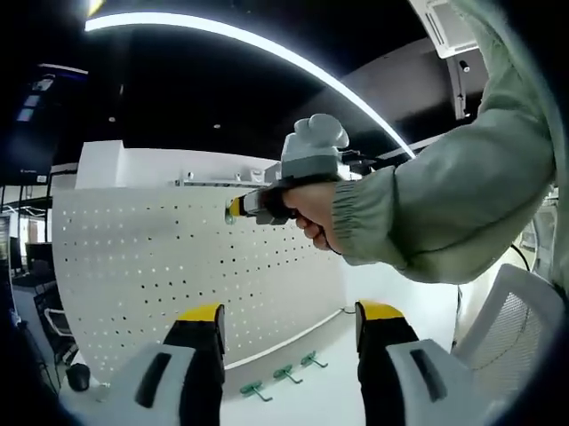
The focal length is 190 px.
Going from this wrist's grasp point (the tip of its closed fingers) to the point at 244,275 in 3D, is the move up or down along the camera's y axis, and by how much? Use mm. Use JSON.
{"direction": "down", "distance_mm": 64}

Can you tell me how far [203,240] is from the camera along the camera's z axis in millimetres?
307

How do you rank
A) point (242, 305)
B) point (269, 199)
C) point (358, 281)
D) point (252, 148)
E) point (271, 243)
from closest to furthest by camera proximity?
point (269, 199), point (242, 305), point (271, 243), point (358, 281), point (252, 148)

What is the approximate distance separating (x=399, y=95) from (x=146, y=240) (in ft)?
11.76

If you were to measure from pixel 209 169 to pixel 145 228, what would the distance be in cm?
283.3

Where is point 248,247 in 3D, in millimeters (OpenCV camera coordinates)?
(-78, 60, 364)

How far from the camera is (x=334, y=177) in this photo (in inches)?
7.34

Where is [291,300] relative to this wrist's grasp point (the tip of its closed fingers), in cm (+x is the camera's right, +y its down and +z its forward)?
(1.0, 14.5, 28.7)

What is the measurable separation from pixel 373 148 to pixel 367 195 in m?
5.02

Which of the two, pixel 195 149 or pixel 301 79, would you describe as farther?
pixel 195 149

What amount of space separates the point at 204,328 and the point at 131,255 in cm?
25.5

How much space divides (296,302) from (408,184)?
0.39 m

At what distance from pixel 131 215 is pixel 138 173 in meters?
2.71

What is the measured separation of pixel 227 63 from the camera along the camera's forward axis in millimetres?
1513

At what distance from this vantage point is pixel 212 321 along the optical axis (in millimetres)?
82

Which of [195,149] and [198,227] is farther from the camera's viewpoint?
[195,149]

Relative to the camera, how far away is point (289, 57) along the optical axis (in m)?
1.26

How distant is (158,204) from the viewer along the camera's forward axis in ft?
0.86

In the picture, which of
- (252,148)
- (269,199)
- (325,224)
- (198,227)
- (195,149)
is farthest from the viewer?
(252,148)

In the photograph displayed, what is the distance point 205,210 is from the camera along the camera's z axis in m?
0.32

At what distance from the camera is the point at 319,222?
178 mm

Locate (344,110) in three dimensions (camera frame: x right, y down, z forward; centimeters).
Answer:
(96.2, -182.0, 274.4)

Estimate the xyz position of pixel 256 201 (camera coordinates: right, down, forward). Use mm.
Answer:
(-37, -17, 215)

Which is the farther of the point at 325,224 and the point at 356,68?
the point at 356,68

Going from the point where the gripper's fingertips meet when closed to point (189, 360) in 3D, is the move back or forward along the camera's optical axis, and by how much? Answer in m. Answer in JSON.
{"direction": "back", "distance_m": 0.077}

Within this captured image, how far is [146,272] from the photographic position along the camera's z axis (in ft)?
0.76

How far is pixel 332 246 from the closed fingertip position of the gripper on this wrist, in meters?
0.07
